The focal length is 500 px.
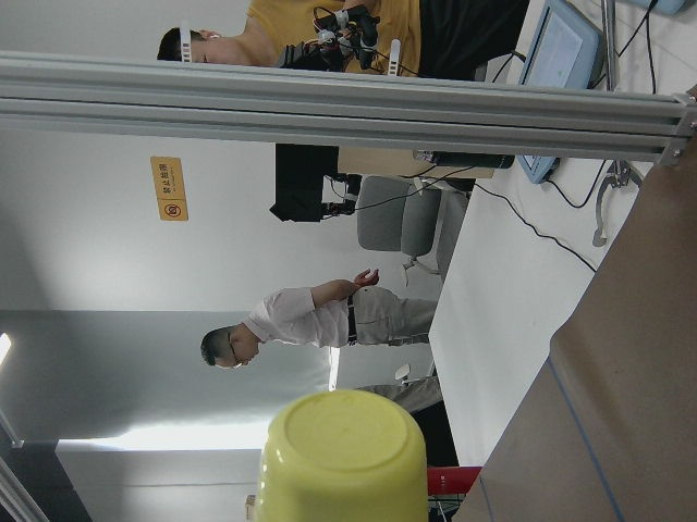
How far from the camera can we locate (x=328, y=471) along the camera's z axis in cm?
15.5

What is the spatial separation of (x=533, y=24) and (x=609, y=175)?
455 millimetres

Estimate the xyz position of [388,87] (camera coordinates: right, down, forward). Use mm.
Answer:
(34, -153, 447)

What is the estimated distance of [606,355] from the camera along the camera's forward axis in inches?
25.40

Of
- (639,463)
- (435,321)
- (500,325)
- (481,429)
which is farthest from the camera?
(435,321)

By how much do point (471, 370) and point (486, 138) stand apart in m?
1.02

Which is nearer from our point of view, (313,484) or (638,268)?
(313,484)

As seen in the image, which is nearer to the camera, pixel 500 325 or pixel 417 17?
pixel 500 325

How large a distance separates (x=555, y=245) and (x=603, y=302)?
337 millimetres

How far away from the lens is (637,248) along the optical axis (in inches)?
23.15

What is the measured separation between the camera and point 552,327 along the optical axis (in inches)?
38.34

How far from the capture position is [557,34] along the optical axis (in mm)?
919

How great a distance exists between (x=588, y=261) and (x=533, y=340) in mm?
253

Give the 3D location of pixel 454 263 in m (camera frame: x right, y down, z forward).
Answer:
(0.322, 0.013, 1.549)

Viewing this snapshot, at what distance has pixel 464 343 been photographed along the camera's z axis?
57.08 inches

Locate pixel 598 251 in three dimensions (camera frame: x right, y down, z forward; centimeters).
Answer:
(41.2, -1.3, 83.5)

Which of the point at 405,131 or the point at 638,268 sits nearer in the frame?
the point at 405,131

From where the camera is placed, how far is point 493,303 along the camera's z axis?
4.093 ft

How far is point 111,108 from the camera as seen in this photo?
0.43 metres

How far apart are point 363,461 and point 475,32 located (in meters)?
1.46

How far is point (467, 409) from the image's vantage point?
4.614 ft

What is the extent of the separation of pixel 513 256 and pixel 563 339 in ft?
1.43

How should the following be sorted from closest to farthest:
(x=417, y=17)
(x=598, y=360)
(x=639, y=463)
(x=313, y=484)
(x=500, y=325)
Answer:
(x=313, y=484)
(x=639, y=463)
(x=598, y=360)
(x=500, y=325)
(x=417, y=17)
